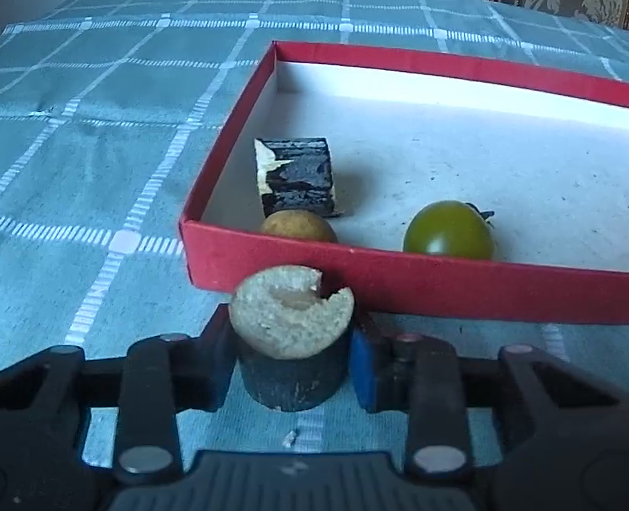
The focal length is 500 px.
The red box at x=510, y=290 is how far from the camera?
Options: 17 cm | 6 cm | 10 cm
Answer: 17 cm
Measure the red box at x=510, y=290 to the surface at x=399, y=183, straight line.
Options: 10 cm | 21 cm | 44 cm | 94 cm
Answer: 10 cm
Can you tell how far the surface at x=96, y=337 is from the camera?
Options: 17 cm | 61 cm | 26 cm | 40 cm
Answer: 17 cm
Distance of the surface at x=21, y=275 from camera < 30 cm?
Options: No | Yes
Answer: Yes
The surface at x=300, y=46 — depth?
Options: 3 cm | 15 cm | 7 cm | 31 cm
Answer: 31 cm
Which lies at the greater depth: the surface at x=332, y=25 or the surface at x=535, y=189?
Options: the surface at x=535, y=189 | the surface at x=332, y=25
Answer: the surface at x=332, y=25
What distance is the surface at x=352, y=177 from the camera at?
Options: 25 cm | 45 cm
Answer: 25 cm
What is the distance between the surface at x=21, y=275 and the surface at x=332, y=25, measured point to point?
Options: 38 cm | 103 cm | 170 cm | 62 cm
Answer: 38 cm
